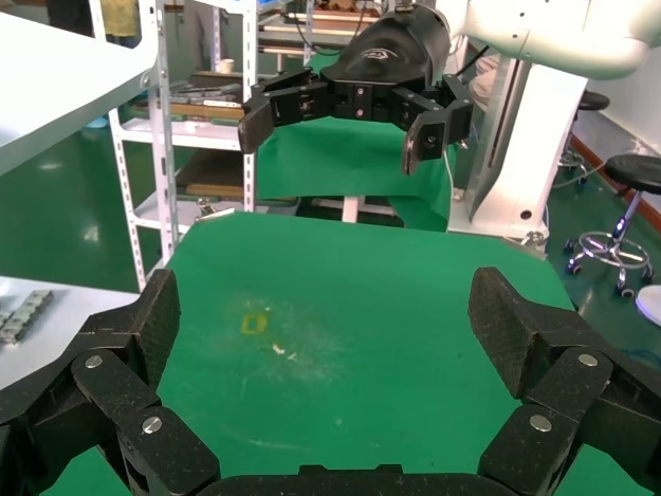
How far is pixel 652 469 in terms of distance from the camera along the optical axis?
0.11 metres

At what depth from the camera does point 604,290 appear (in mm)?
1930

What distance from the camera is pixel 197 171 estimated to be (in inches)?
60.21

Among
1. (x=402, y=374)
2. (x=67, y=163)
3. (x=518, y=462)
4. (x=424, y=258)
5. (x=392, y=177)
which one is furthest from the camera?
(x=67, y=163)

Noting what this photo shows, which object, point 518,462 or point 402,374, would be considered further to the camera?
point 402,374

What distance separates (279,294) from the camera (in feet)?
1.94

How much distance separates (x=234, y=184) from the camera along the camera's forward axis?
1.47 m

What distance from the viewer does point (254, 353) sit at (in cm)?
50.6

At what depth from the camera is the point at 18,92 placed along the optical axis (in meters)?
0.42

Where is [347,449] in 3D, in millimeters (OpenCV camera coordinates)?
(15, 186, 424)

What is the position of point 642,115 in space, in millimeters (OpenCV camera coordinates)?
(1590, -678, 2493)

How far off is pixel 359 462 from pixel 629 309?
1.81m

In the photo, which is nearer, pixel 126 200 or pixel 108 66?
pixel 108 66

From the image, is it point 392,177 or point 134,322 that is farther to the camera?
point 392,177

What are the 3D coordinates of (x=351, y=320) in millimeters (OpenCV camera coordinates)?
(24, 90, 569)

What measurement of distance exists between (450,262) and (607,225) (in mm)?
2014

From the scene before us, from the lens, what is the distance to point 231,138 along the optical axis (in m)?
1.23

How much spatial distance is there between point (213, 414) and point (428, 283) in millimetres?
346

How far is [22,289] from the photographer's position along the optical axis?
0.65 m

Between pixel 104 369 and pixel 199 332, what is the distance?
438 mm

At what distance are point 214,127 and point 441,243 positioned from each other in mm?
812

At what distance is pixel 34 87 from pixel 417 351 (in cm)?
50.0

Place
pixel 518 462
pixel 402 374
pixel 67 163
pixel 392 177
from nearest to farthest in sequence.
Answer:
1. pixel 518 462
2. pixel 402 374
3. pixel 392 177
4. pixel 67 163
